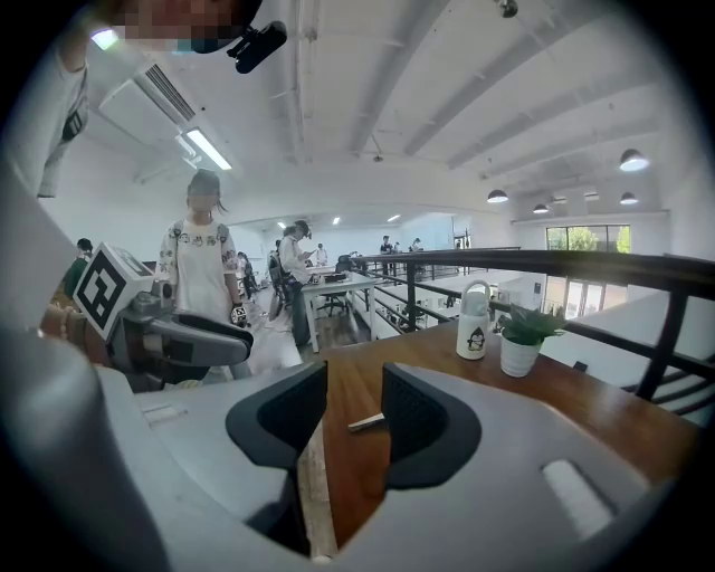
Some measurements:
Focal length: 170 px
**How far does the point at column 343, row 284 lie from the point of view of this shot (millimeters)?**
around 1820 millimeters

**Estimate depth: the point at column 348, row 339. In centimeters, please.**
around 207.2 centimeters

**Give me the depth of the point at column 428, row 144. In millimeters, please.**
around 3160 millimeters

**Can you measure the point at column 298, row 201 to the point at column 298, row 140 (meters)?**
around 1.361 meters

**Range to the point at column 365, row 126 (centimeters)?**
around 263.5 centimeters

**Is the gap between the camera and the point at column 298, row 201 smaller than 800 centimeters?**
yes

